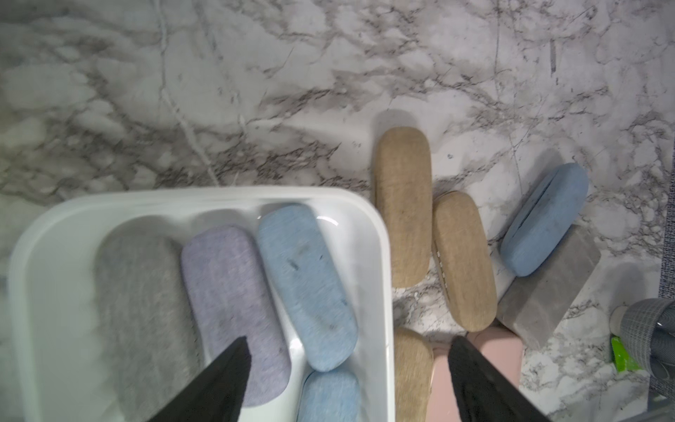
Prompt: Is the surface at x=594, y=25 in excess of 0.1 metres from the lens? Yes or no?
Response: Yes

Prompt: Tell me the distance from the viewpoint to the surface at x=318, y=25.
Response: 0.233 metres

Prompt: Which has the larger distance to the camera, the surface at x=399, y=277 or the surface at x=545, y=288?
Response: The surface at x=545, y=288

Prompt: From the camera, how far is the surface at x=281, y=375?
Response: 0.214 metres

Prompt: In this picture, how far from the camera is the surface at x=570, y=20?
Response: 0.311 metres

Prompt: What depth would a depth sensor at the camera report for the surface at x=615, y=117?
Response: 0.348 metres

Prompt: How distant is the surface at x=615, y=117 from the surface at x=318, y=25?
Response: 0.446 metres

